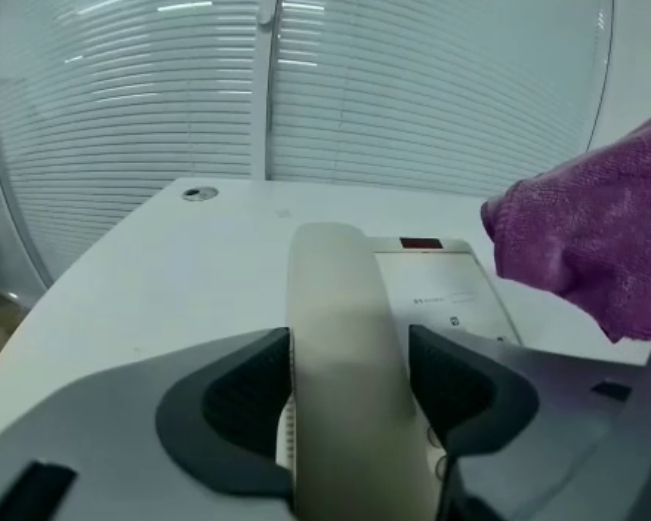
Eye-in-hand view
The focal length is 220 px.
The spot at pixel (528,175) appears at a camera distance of 510 mm.
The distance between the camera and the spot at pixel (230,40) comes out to 293 mm.
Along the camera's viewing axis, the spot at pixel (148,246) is 254 mm out.
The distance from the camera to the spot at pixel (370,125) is 429 mm.
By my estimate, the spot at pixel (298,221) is 339 mm from the camera.
